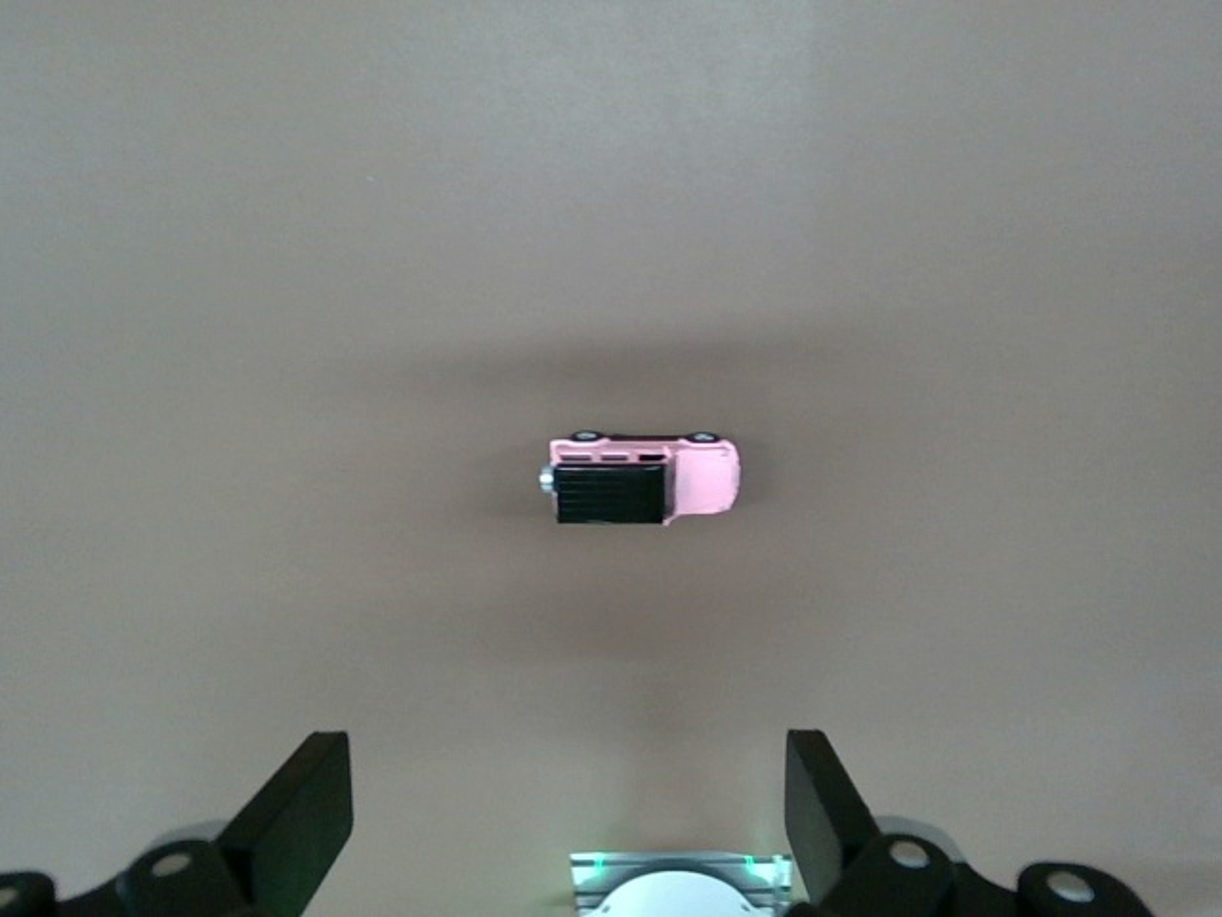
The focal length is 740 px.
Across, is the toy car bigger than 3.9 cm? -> Yes
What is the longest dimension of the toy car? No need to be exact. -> About 13 cm
